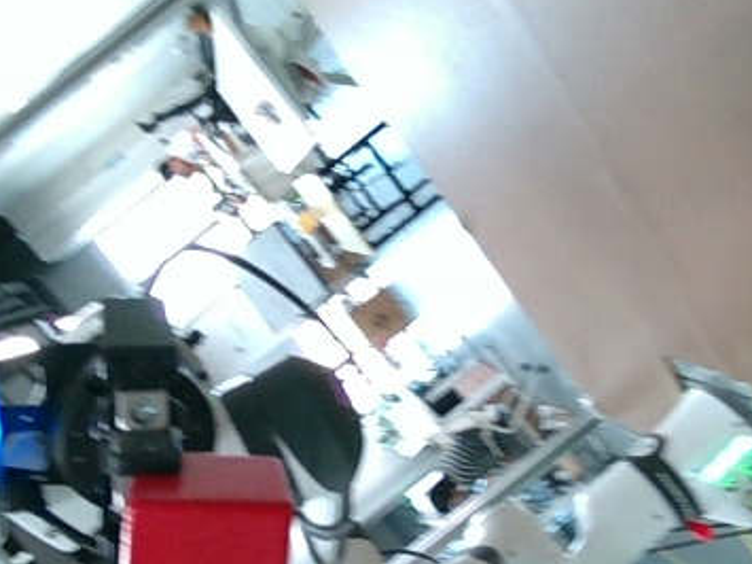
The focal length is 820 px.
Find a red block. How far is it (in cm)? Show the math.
Pixel: (202, 529)
Opposite edges: (119, 550), (286, 556)
Span in the image = sqrt((286 - 119)^2 + (556 - 550)^2) = 167 px
Real span ≈ 4.7 cm
Depth = focal length * real span / span in the image = 820 * 4.7 / 167 = 23.1 cm
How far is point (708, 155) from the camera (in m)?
0.717
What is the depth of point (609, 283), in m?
1.158
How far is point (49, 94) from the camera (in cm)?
151.8
